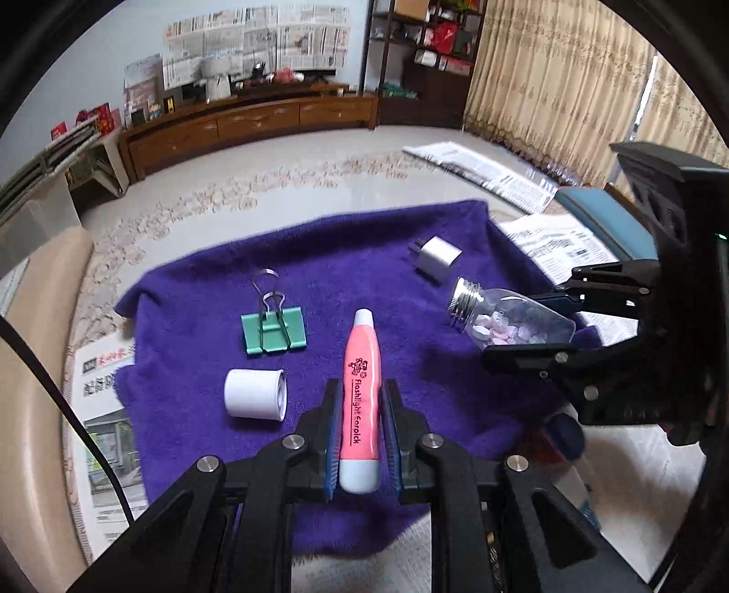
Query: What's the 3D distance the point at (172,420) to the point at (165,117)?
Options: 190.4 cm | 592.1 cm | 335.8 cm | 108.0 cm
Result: 190.4 cm
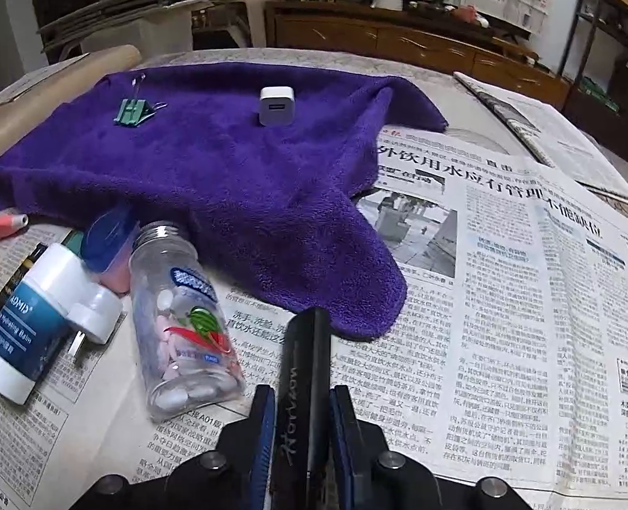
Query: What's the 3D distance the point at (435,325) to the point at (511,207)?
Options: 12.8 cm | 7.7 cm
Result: 12.8 cm
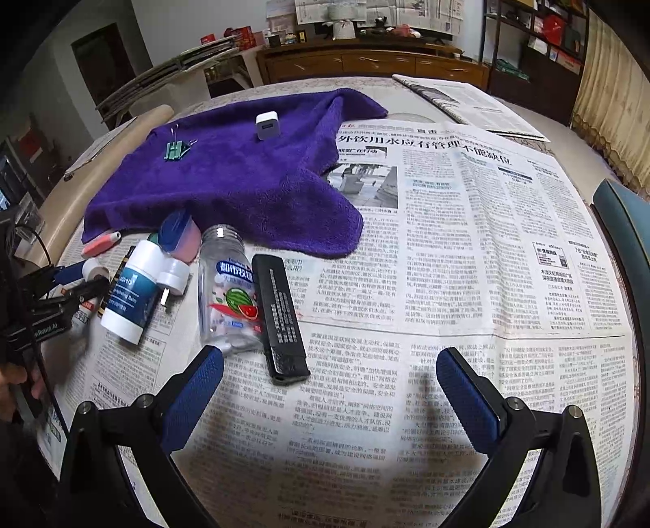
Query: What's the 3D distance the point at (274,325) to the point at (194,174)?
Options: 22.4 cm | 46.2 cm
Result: 22.4 cm
